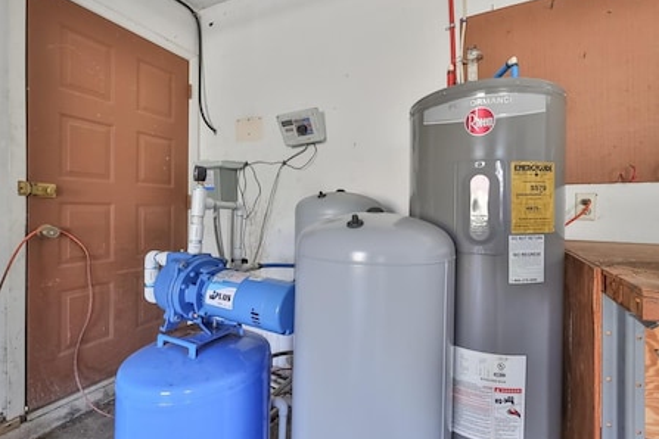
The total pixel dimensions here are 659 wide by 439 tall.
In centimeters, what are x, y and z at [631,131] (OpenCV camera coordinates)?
(108, -31, 114)

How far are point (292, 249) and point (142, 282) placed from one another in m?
0.89

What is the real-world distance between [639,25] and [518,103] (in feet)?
2.86

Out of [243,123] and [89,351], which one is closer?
[89,351]

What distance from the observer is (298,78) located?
77.2 inches

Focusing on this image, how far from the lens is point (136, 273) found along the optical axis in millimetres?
2018

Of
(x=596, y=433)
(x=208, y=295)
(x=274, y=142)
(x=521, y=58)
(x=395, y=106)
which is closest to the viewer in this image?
(x=596, y=433)

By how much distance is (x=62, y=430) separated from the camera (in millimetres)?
1613

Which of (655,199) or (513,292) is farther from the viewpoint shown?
(655,199)

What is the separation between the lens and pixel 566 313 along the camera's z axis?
0.86m

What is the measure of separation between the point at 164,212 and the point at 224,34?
119cm

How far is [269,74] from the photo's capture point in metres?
2.07

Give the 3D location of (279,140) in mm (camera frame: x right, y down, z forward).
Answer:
(-277, -460, 2040)

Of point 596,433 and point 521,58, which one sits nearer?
point 596,433

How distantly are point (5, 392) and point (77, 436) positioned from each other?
0.34 meters

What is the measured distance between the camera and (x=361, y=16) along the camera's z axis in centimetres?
177

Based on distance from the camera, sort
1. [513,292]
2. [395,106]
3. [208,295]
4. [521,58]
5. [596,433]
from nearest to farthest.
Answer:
[596,433] < [513,292] < [208,295] < [521,58] < [395,106]

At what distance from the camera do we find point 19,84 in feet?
5.11

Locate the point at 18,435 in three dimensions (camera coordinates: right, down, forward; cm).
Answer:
(-128, 90, 149)

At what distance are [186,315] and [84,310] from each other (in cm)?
109

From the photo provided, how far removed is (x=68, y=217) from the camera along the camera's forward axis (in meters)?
1.72

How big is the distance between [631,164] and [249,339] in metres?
1.44

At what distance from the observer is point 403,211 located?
168 cm
